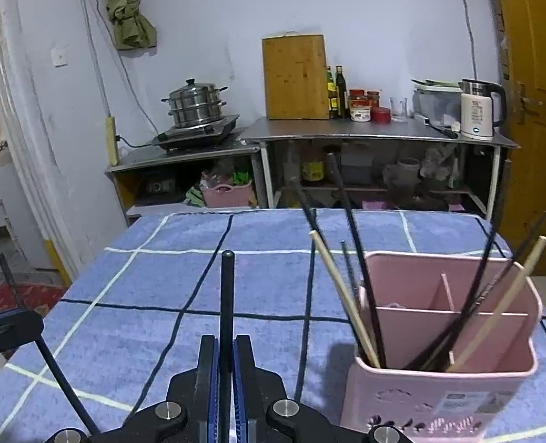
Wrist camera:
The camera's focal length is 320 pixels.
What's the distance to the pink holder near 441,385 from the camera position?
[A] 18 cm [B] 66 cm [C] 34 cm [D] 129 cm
A
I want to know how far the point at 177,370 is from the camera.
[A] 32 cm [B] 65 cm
A
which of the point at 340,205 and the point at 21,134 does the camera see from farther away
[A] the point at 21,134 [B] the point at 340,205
B
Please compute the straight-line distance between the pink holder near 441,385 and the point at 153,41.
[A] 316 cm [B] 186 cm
B
